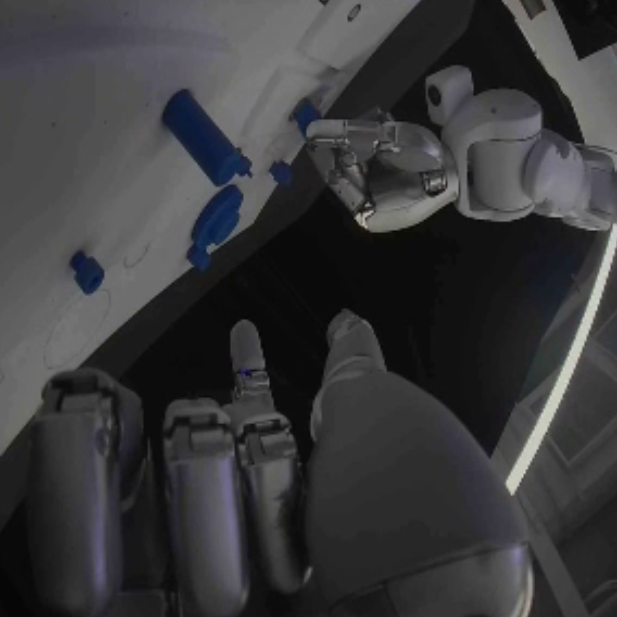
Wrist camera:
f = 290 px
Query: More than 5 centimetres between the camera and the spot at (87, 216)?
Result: yes
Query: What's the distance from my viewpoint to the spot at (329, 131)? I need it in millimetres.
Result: Looks like 235 millimetres.
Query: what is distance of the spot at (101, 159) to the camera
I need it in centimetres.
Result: The depth is 10.0 centimetres.
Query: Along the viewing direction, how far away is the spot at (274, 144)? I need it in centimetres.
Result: 28.3 centimetres, roughly.
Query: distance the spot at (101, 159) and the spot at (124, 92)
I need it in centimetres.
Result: Straight line: 2.5 centimetres.
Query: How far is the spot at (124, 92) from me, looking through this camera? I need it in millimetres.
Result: The spot at (124, 92) sits about 89 millimetres away.
